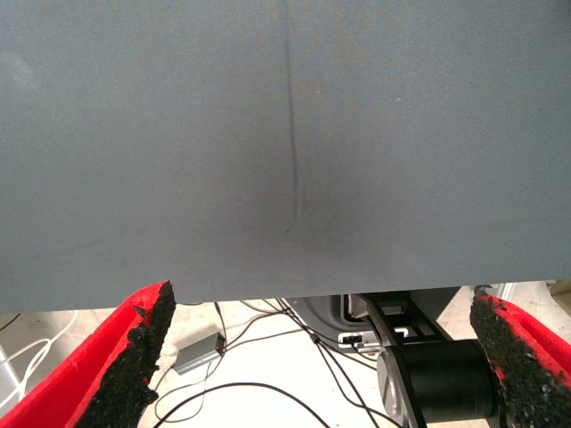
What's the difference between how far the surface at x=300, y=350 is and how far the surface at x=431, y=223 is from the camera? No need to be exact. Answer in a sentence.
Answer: The surface at x=300, y=350 is farther from the camera than the surface at x=431, y=223 by 51 inches.
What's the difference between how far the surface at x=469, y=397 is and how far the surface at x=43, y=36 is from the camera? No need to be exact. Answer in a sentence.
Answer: The surface at x=469, y=397 is farther from the camera than the surface at x=43, y=36 by 13 inches.
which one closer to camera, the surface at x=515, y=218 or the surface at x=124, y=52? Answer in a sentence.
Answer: In this photo, of the surface at x=515, y=218 and the surface at x=124, y=52, the one closer to the camera is the surface at x=124, y=52.
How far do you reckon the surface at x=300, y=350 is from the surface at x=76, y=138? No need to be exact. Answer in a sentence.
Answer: The actual distance between the surface at x=300, y=350 and the surface at x=76, y=138 is close to 59 inches.
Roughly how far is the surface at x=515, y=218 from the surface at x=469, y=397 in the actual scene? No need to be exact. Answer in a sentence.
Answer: Taking depth into account, the surface at x=515, y=218 and the surface at x=469, y=397 are 16 inches apart.
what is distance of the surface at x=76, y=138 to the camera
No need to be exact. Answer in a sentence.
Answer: Relative to the camera, the surface at x=76, y=138 sits at a depth of 10 inches.
